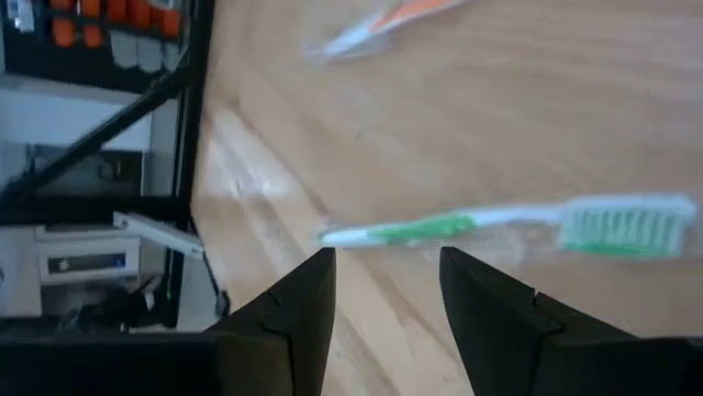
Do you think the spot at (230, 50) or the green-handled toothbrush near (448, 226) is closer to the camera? The green-handled toothbrush near (448, 226)
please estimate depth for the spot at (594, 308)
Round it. 11 cm
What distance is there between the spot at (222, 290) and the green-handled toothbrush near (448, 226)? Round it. 36 cm
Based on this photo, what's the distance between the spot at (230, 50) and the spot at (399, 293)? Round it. 36 cm
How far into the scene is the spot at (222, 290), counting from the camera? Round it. 44 cm
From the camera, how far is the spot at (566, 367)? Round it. 5 cm
